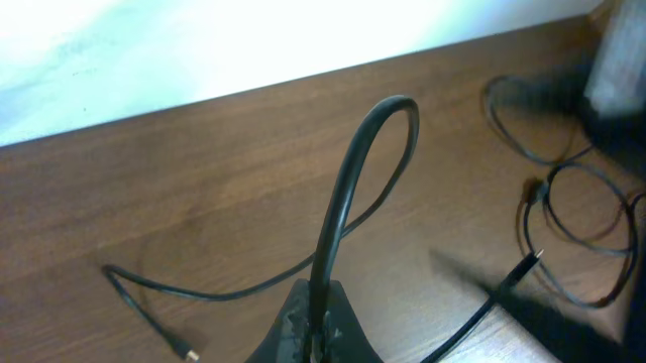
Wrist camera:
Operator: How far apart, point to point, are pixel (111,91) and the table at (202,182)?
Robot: 13.8 cm
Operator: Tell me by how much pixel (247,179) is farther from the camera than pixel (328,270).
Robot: 32.9 cm
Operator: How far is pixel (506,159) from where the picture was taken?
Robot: 51.4 cm
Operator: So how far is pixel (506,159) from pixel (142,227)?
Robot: 52.2 cm
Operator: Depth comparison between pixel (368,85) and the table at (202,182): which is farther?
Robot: pixel (368,85)
